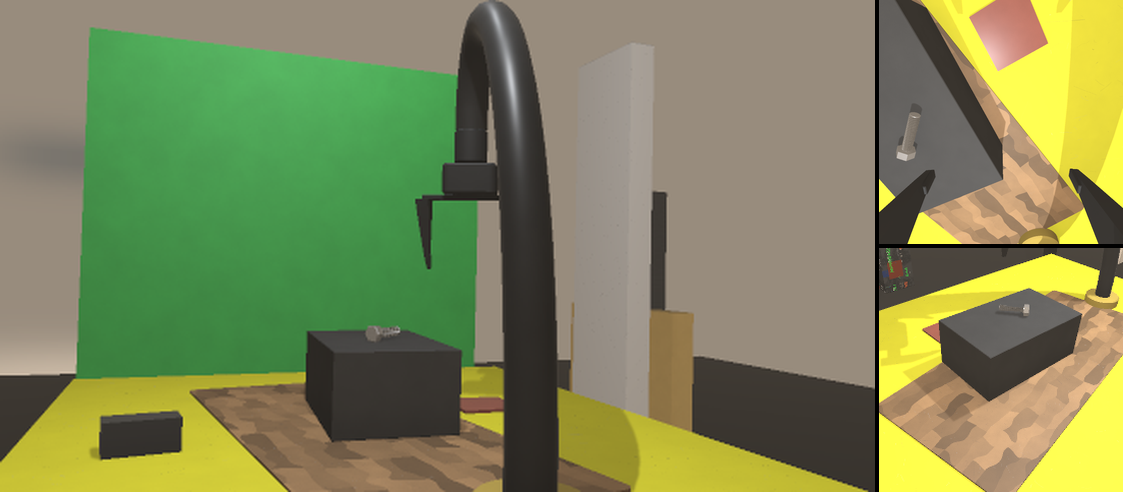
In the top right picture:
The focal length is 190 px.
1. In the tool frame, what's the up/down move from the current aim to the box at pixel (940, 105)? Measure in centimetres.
Move 1.9 cm up.
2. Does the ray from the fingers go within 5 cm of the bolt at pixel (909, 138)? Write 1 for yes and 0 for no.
0
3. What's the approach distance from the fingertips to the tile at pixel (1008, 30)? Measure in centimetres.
Around 18.8 cm to go.
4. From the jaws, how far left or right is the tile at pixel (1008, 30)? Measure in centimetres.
Around 1.1 cm right.
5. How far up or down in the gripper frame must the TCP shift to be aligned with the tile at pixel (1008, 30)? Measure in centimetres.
Just 9.7 cm up.
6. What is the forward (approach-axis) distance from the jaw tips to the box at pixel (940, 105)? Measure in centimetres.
The box at pixel (940, 105): 9.1 cm.
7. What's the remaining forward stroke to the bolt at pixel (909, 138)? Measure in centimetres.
7.6 cm ahead.
